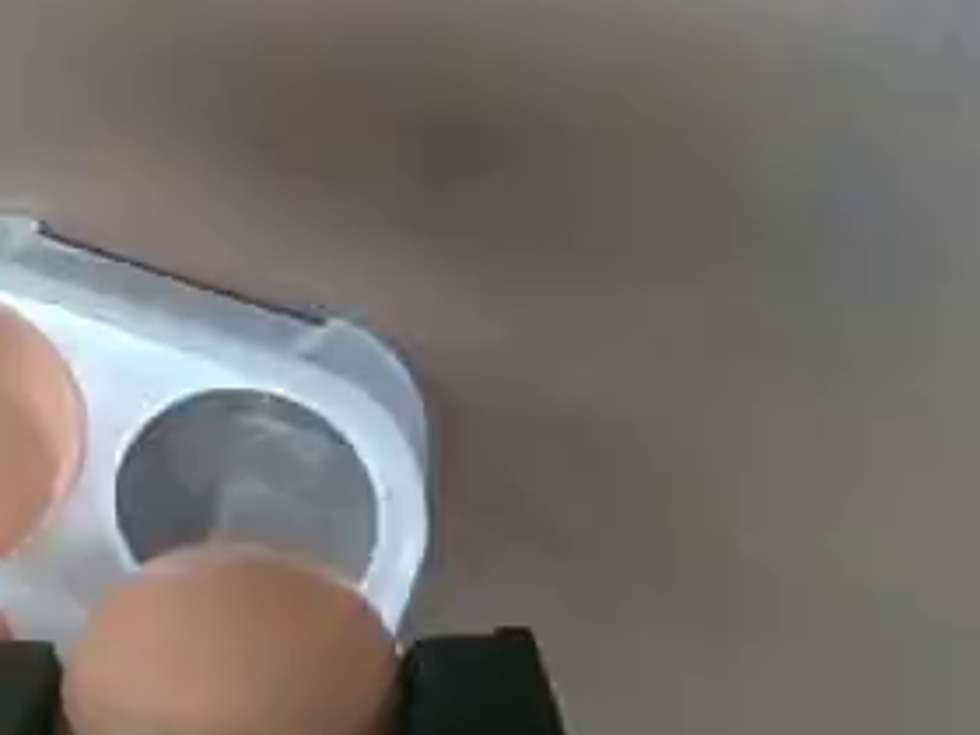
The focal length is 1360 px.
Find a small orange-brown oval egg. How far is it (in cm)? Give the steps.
Location: (229, 684)
Opposite edges: (64, 689), (393, 689)
Size in the image = 393 - 64 = 329 px
Actual size ≈ 3.1 cm
Depth = focal length × actual size / size in the image = 1360 × 3.1 / 329 = 12.8 cm
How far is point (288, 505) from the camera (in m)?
0.235
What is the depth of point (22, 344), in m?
0.198
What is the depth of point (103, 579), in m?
0.213
